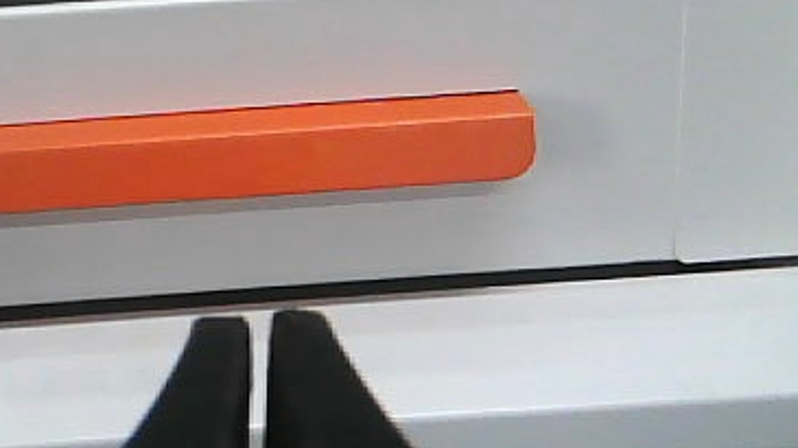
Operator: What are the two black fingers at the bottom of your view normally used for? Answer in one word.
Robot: Gripping
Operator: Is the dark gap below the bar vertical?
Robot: No, it's roughly horizontal.
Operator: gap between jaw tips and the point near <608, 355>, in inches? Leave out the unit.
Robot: 9.6
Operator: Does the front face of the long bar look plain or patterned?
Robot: Plain, with no pattern.
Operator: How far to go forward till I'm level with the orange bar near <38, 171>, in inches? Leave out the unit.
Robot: 8.0
